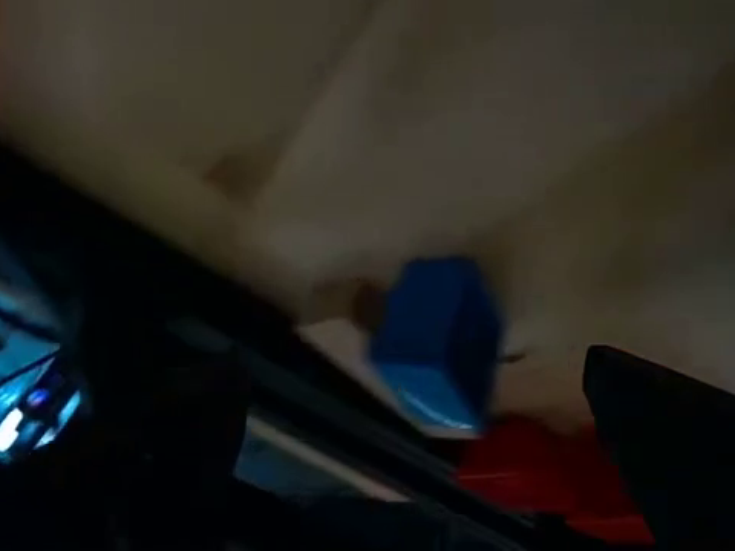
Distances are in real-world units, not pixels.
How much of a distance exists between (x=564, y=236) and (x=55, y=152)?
150mm

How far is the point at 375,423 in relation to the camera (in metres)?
0.197

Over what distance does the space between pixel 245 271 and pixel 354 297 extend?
4.6 cm

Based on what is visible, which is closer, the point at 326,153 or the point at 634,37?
the point at 634,37

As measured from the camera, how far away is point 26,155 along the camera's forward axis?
0.160m

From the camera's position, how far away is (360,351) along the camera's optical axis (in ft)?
0.505

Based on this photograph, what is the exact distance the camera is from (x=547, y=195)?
0.102 m

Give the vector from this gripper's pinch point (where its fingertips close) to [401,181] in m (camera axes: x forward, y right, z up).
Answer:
(0.004, -0.004, 0.041)

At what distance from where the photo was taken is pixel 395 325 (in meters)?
0.121

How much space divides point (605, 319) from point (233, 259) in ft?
0.378

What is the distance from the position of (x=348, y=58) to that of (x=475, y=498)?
0.219 m

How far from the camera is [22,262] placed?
161 mm

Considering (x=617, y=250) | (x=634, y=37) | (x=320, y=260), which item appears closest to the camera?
(x=634, y=37)

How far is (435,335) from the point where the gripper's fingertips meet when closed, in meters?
0.009

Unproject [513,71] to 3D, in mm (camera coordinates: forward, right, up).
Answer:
(84, 25, 35)

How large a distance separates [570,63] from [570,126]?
0.039ft

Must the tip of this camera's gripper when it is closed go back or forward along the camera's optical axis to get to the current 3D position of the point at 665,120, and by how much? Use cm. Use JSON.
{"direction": "back", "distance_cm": 2.8}

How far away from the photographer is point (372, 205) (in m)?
0.123

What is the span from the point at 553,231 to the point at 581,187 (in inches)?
0.55

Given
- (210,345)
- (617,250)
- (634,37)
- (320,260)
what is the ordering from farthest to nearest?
1. (210,345)
2. (320,260)
3. (617,250)
4. (634,37)

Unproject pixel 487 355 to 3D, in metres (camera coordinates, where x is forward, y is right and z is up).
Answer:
(0.129, 0.031, -0.021)

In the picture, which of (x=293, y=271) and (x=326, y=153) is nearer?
(x=326, y=153)

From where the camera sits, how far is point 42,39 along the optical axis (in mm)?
118

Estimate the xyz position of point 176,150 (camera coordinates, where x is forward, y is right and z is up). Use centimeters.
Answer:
(13.3, -5.1, 3.3)

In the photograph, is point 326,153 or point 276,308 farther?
point 276,308

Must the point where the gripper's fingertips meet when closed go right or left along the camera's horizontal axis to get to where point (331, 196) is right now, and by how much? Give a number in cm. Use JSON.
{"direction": "left", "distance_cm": 2.1}

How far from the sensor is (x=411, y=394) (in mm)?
124
